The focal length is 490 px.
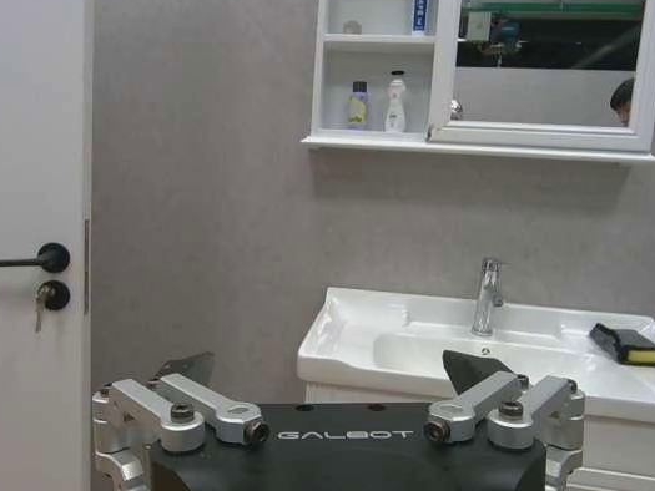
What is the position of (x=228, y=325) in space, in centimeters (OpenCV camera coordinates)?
(-26.7, 21.9, 130.4)

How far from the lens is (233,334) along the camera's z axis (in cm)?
130.6

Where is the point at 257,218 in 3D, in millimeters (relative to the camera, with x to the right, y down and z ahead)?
(-182, -70, 1260)

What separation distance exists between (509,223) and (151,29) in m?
1.030

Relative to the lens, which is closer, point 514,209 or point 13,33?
point 13,33

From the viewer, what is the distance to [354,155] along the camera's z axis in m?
1.180

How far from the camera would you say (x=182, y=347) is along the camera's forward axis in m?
1.325

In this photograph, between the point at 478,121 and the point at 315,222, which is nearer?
the point at 478,121

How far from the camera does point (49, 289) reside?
28.75 inches

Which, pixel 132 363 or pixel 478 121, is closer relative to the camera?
pixel 478 121

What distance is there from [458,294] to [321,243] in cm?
36.9

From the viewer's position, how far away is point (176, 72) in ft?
4.048

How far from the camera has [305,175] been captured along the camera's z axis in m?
1.234

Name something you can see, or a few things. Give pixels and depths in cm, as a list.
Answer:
- small yellow bottle (358, 106): 108.9 cm
- towel (629, 344): 103.5 cm
- white bottle (398, 104): 109.7 cm

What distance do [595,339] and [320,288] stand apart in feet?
2.152

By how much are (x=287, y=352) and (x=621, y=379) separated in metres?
0.760

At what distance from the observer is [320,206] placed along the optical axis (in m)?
1.240

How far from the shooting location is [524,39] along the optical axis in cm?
105.7
